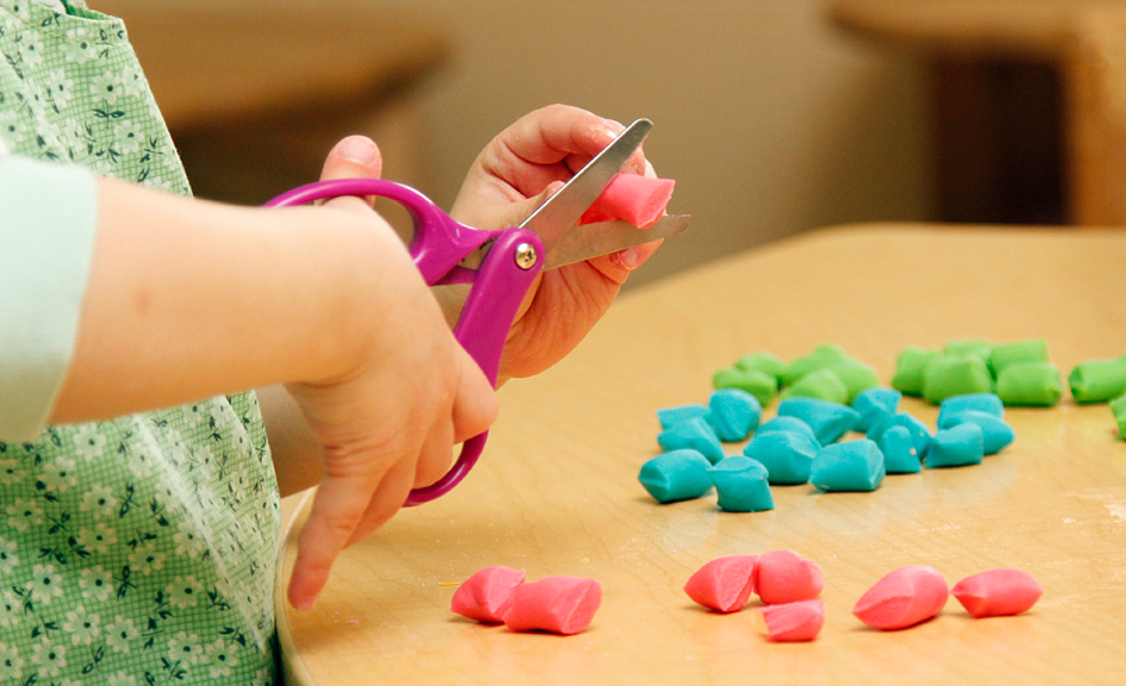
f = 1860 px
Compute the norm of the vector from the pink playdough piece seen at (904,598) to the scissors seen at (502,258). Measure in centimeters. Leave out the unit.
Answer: 14.2
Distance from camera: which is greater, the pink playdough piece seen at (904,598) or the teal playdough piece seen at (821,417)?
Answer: teal playdough piece
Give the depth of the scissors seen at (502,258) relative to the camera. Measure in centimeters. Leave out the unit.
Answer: 51.3
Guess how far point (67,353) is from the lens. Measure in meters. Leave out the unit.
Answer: 0.405
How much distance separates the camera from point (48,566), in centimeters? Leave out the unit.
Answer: 50.5
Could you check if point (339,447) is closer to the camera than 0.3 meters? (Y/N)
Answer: N.
